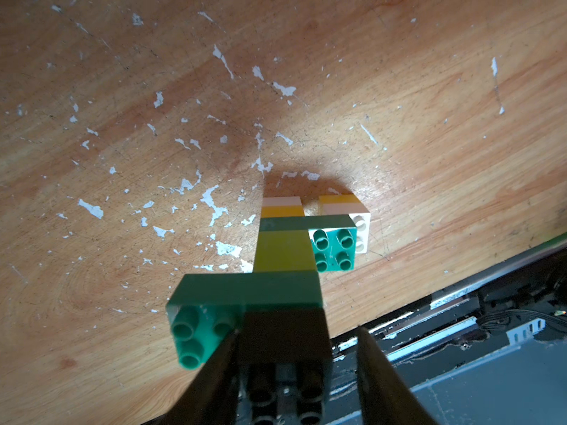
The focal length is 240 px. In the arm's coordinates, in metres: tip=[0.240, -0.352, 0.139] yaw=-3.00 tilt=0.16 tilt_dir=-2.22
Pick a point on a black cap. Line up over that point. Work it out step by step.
Black cap: at (283, 338)
Spot straight below the gripper: (294, 341)
Error right in the image ≈ -0.005 m
Error up in the image ≈ 0.014 m
Image right, in the arm's axes = (cos(yaw), sin(yaw)) = (cos(-3.00), sin(-3.00)) = (-0.990, -0.141)
Image up, in the arm's axes = (-sin(yaw), cos(yaw)) = (0.141, -0.990)
Move = error right × image right + error up × image up = -0.005 × (-0.990, -0.141) + 0.014 × (0.141, -0.990) = (0.007, -0.013) m
Target = tip + move = (0.240, -0.352) + (0.007, -0.013) = (0.247, -0.365) m
Distance to move = √(0.007² + (-0.013)²) = 0.015 m
Lined up already (within 0.02 m)? 0.015 < 0.02, so yes
